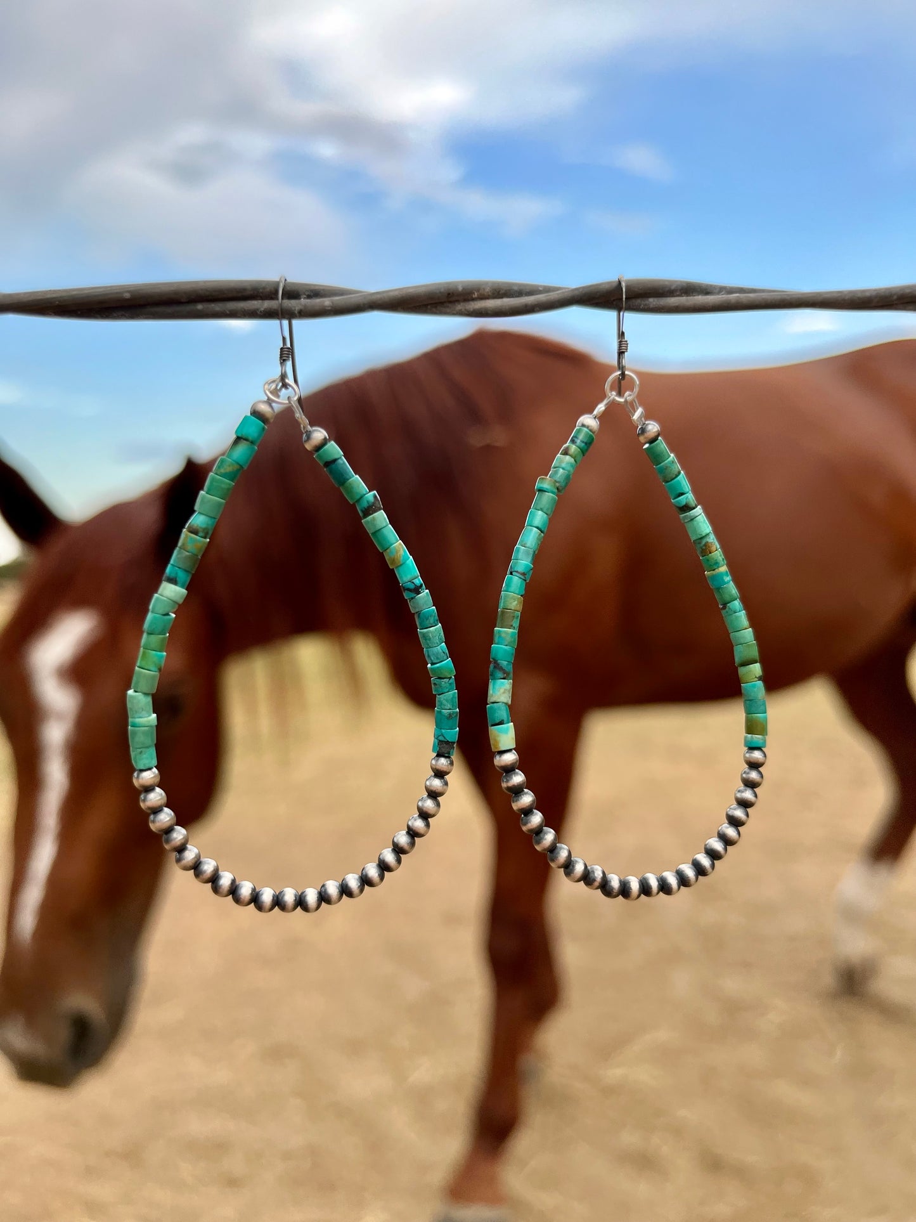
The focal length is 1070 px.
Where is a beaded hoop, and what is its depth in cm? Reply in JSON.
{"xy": [732, 622], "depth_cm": 15.6}
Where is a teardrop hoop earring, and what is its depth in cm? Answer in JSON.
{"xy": [176, 598], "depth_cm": 14.1}
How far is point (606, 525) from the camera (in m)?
0.204
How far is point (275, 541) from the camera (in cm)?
18.9
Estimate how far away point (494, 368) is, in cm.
21.1
